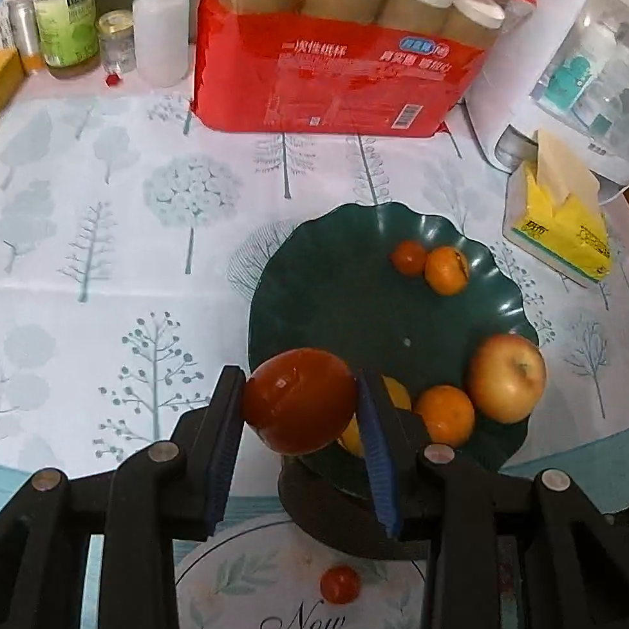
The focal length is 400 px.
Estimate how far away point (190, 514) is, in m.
0.064
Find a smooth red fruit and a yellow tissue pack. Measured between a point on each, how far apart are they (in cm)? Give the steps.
Smooth red fruit: at (298, 397), depth: about 10.8 cm
Yellow tissue pack: at (561, 223), depth: about 33.9 cm
Offset in the image plane: about 28.8 cm
Depth offset = 33.9 - 10.8 = 23.1 cm
Distance = sqrt(offset in the image plane^2 + depth offset^2) = sqrt(28.8^2 + 23.1^2) = 36.9 cm
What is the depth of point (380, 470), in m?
0.083
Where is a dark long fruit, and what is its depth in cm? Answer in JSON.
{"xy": [337, 512], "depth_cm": 21.0}
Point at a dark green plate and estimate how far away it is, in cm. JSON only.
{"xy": [337, 279], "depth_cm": 31.1}
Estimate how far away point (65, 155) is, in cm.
33.2
